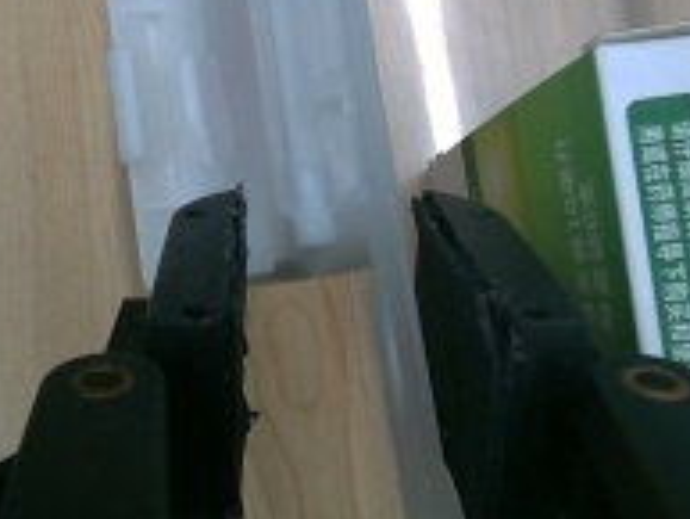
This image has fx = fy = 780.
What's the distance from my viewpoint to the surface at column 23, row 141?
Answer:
18 centimeters
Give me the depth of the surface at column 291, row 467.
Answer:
18 centimeters
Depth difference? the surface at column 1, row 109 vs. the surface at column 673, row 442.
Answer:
11 centimeters
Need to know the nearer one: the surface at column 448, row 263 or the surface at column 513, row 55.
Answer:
The surface at column 448, row 263
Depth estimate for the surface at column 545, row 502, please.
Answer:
8 centimeters
